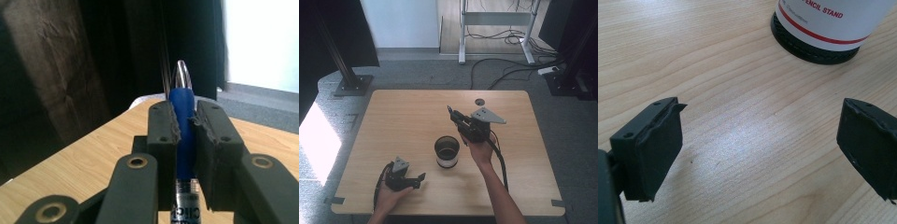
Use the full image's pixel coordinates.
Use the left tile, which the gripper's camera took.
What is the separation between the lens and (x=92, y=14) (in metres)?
1.277

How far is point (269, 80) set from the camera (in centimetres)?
173.7

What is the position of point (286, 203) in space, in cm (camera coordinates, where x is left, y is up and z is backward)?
(-3.0, -2.0, -5.4)

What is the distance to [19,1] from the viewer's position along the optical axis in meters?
1.041

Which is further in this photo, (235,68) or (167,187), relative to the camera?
(235,68)

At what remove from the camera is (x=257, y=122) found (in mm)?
1599

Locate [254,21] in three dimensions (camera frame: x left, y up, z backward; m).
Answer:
(-0.698, 0.604, -1.634)

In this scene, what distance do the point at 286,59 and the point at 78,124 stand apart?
1.360m

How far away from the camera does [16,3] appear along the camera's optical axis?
3.397 feet

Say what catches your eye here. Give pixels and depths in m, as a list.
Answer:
- blue pen (183, 113): 0.098 m

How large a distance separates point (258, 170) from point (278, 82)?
6.103 feet

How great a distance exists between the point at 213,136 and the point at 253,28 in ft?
5.948

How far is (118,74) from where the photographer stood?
4.846 ft

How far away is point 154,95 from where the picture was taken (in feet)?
5.395

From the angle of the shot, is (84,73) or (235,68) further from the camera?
(235,68)

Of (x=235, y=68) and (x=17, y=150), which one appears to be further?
(x=235, y=68)

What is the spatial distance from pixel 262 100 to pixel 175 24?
2.789 ft

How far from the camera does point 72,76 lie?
50.39 inches
